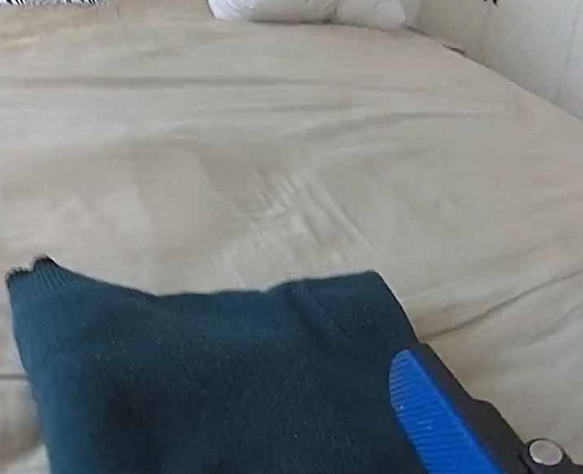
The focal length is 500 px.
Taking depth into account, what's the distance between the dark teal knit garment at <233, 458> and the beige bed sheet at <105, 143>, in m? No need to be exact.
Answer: 0.41 m
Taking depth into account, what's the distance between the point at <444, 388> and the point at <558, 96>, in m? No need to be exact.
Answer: 2.11 m
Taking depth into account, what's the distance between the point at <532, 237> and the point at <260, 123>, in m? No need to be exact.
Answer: 0.38 m
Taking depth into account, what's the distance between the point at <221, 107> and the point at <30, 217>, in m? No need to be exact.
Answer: 0.37 m
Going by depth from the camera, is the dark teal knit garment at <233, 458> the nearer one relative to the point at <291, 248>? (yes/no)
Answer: yes
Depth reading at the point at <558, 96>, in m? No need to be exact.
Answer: 1.79 m
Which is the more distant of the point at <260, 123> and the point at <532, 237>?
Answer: the point at <260, 123>
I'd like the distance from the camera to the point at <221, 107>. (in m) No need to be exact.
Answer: 0.69 m
